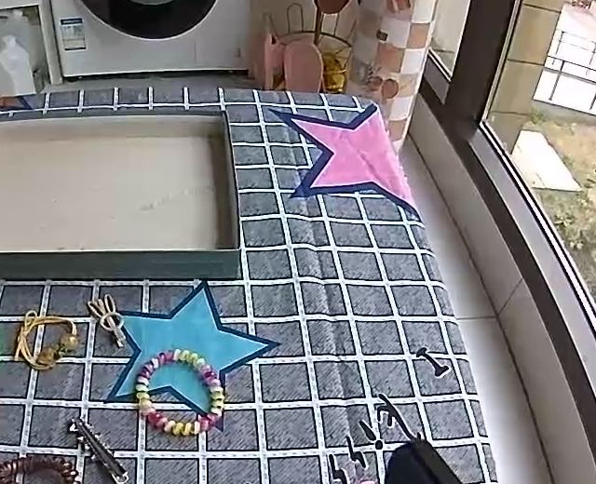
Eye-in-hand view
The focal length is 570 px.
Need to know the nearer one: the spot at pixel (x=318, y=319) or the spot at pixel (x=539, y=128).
The spot at pixel (x=318, y=319)

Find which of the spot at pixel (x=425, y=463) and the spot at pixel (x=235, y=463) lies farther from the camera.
The spot at pixel (x=235, y=463)

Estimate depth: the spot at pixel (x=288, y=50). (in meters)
About 1.50 metres

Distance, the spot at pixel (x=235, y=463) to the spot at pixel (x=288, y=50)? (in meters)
About 1.30 metres

